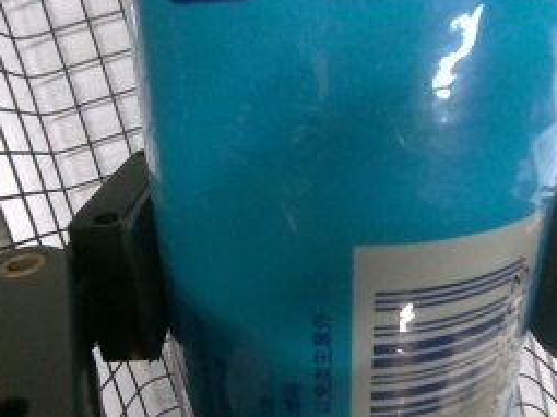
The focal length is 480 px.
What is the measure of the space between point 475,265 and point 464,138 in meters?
0.02

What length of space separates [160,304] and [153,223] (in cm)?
1.5

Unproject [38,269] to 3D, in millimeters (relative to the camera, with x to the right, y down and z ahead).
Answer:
(-37, 10, 76)

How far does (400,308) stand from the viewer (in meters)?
0.07

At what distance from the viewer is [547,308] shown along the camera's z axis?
88 millimetres

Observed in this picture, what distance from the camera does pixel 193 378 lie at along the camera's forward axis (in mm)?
85

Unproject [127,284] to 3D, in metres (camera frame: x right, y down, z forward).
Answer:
(-0.025, 0.013, 0.082)

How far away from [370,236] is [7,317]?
50mm

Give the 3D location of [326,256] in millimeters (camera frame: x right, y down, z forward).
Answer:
(7, 6, 63)

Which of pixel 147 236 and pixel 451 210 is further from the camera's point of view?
pixel 147 236

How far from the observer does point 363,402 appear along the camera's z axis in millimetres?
70

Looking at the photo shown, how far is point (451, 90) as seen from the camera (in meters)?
0.06

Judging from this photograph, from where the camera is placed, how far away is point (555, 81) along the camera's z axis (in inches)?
2.41

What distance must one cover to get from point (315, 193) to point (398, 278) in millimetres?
17

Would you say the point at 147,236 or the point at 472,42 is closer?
the point at 472,42

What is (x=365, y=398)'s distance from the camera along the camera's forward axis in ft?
0.23

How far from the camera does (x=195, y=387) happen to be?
8.5 centimetres

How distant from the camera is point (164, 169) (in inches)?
2.88

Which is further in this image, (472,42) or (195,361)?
(195,361)
